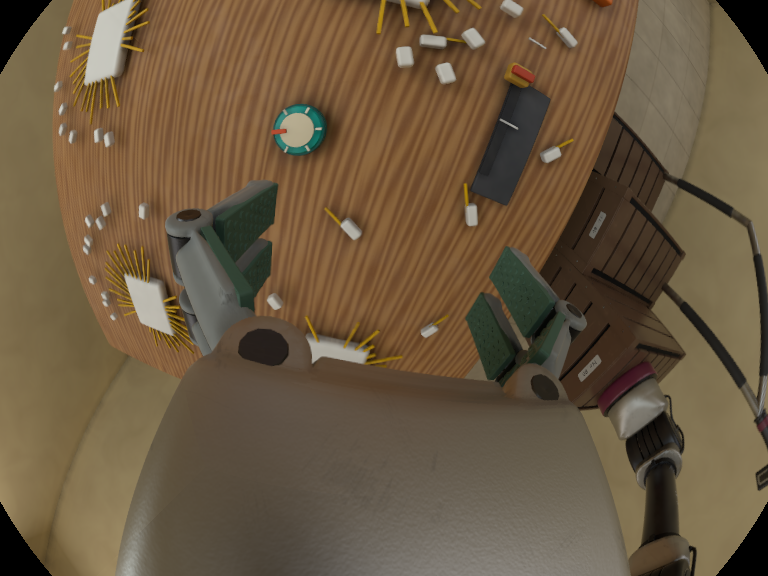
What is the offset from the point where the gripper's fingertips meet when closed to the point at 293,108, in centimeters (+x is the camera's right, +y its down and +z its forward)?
(-11.0, -20.2, 12.8)

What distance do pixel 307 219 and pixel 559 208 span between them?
0.396 m

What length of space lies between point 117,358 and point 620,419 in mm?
3185

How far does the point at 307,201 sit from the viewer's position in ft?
1.152

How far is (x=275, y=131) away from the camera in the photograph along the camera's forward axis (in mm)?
265

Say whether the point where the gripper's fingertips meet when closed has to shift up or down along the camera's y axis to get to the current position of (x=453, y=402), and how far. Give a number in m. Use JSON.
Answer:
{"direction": "down", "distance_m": 0.033}

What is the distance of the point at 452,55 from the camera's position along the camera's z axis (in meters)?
0.233

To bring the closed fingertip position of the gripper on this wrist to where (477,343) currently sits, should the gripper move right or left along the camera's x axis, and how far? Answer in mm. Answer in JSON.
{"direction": "right", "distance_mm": 49}

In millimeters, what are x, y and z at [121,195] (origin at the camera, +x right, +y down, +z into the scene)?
(-510, -180, 310)

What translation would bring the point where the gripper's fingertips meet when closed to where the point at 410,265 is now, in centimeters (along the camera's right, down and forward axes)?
(4.1, -2.1, 28.5)

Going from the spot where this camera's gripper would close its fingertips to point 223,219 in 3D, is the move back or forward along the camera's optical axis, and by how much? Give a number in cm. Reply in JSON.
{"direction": "back", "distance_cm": 6.0}

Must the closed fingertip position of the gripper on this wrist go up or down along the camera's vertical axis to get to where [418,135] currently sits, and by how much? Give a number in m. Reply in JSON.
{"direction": "up", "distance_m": 0.181}

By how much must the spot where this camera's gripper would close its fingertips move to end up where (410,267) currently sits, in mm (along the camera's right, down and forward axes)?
(41, -18, 287)

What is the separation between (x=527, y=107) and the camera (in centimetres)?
25.9

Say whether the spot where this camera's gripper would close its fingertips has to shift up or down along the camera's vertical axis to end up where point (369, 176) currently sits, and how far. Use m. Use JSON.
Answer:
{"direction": "up", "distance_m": 0.135}

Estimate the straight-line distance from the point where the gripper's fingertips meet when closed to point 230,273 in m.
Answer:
0.085

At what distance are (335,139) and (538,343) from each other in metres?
0.332

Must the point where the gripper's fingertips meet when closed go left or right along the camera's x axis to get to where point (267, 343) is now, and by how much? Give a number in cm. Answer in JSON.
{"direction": "left", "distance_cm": 1.9}

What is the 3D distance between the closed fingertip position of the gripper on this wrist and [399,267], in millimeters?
289

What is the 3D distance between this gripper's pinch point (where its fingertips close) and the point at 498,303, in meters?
0.065
